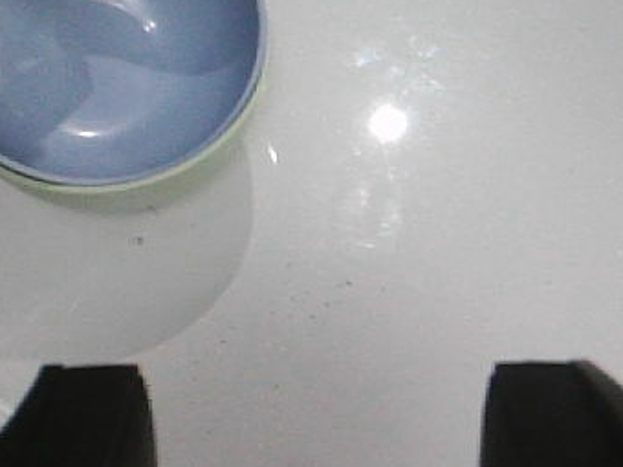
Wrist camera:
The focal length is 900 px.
Prompt: Find which of the point at (530, 453) and the point at (609, 185) lies farther from the camera. Tell me briefly.
Response: The point at (609, 185) is the farther one.

Prompt: What's the depth of the point at (411, 30) in this frame? Tell me briefly.
Response: Close to 17.3 inches.

Prompt: Is the point at (193, 358) or the point at (546, 44) the nearer one? Tell me briefly.
Response: The point at (193, 358) is the nearer one.

Prompt: What's the distance to the point at (354, 231) from the camera position? Tell me briefly.
Response: It's roughly 15.4 inches from the lens.

Prompt: Next, the distance between the point at (530, 453) and the point at (193, 358). Tell me briefly.
Response: Somewhere around 11.1 inches.

Prompt: At what distance from the camera does the point at (180, 83) appear? Tell me briefly.
Response: That's 15.6 inches.

